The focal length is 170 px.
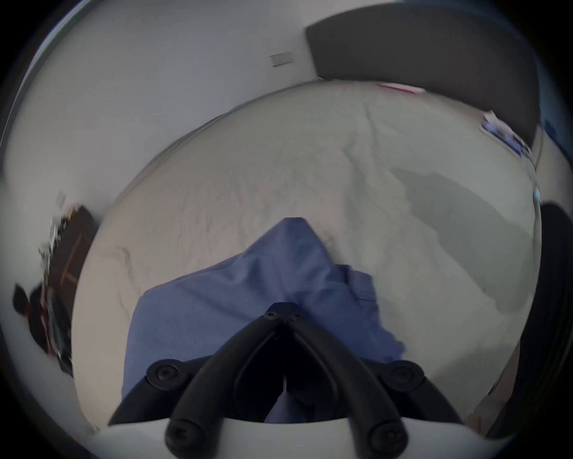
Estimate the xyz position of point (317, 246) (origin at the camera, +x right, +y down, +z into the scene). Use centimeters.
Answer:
(2.5, 1.3, 13.6)

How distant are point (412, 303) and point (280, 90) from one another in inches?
54.03

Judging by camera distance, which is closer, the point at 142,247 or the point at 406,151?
the point at 406,151

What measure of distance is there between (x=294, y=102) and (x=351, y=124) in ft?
1.303

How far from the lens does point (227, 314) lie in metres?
0.133

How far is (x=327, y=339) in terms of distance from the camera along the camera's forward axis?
6.6 centimetres

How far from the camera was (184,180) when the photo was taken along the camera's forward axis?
0.381 metres

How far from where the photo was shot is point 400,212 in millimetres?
150

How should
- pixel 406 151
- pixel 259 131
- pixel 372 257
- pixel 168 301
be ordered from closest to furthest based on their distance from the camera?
1. pixel 372 257
2. pixel 168 301
3. pixel 406 151
4. pixel 259 131

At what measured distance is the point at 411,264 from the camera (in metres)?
0.117

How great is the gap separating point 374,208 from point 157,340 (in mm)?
292

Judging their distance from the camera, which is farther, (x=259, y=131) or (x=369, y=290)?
(x=259, y=131)

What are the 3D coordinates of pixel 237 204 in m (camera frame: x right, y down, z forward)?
(-0.071, -0.037, 0.236)

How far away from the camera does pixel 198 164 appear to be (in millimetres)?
415

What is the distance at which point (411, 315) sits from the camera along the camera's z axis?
95mm

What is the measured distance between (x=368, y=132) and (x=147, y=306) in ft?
1.514

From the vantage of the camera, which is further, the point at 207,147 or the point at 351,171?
the point at 207,147

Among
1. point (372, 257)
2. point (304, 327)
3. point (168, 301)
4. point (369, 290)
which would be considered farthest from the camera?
point (168, 301)

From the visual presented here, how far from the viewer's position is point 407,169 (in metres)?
0.182

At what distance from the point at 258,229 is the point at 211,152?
39.3 cm

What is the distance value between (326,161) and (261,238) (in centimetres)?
15.8

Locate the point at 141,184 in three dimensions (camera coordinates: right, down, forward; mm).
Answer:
(-748, -238, 645)

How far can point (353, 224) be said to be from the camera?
0.520 ft
